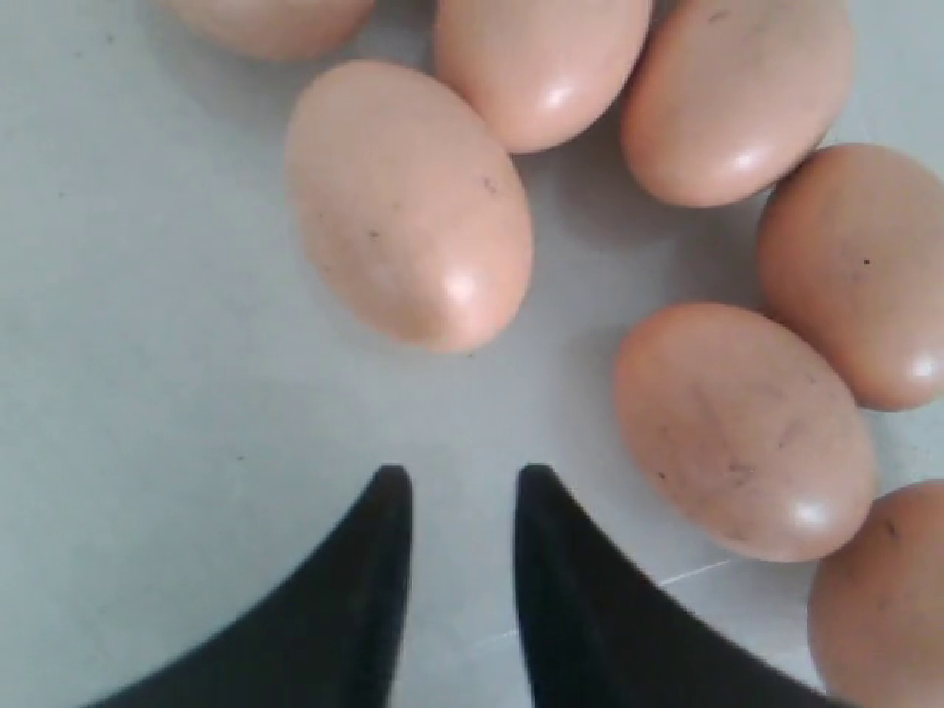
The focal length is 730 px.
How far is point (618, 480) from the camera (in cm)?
17.0
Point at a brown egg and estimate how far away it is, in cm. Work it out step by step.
Position in the image: (742, 81)
Edge pixels: (627, 103), (842, 103)
Apparent size = 842 - 627 = 215 px
Physical size ~ 4.1 cm
Depth = focal length * physical size / apparent size = 730 * 4.1 / 215 = 13.9 cm
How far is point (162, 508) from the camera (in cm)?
15.3
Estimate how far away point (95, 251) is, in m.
0.156
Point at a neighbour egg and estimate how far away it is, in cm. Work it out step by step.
Position in the image: (410, 199)
Edge pixels: (312, 82), (502, 327)
Apparent size = sqrt((502 - 312)**2 + (327 - 82)**2) = 310 px
Physical size ~ 5.5 cm
Depth = focal length * physical size / apparent size = 730 * 5.5 / 310 = 13.0 cm
